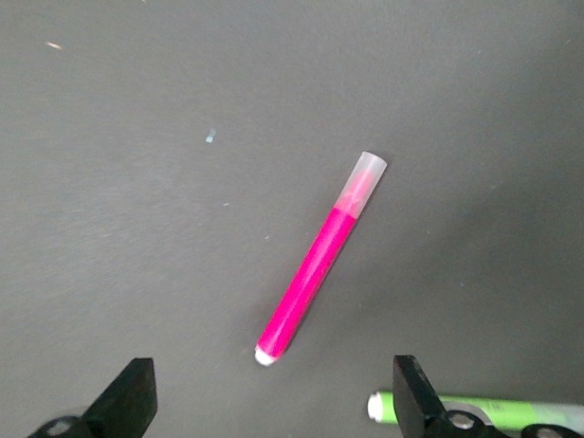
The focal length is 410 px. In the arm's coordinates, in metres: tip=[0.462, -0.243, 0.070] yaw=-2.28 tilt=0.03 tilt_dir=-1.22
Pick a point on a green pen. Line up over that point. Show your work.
Green pen: pixel (489, 408)
Going straight down, the gripper lands at: (282, 330)
Gap right in the image ~ 0.123 m
Gap up in the image ~ -0.055 m
Image right, in the arm's axes = (cos(yaw), sin(yaw)) = (cos(-2.28), sin(-2.28)) = (-0.651, -0.759)
Image up, in the arm's axes = (-sin(yaw), cos(yaw)) = (0.759, -0.651)
Move = gap right * image right + gap up * image up = 0.123 * (-0.651, -0.759) + (-0.055) * (0.759, -0.651) = (-0.122, -0.058) m
New position = tip + move = (0.462, -0.243) + (-0.122, -0.058) = (0.340, -0.301) m
Distance to move = sqrt((-0.122)**2 + (-0.058)**2) = 0.135 m
Lined up before moving (within 0.02 m)? 0.135 >= 0.02, so no
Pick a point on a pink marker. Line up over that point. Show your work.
Pink marker: pixel (320, 261)
Going straight down, the gripper lands at: (282, 330)
Gap right in the image ~ 0.023 m
Gap up in the image ~ 0.039 m
Image right, in the arm's axes = (cos(yaw), sin(yaw)) = (cos(-2.28), sin(-2.28)) = (-0.651, -0.759)
Image up, in the arm's axes = (-sin(yaw), cos(yaw)) = (0.759, -0.651)
Move = gap right * image right + gap up * image up = 0.023 * (-0.651, -0.759) + 0.039 * (0.759, -0.651) = (0.015, -0.043) m
New position = tip + move = (0.462, -0.243) + (0.015, -0.043) = (0.477, -0.286) m
Distance to move = sqrt(0.015**2 + (-0.043)**2) = 0.046 m
Lined up before moving (within 0.02 m)? 0.046 >= 0.02, so no
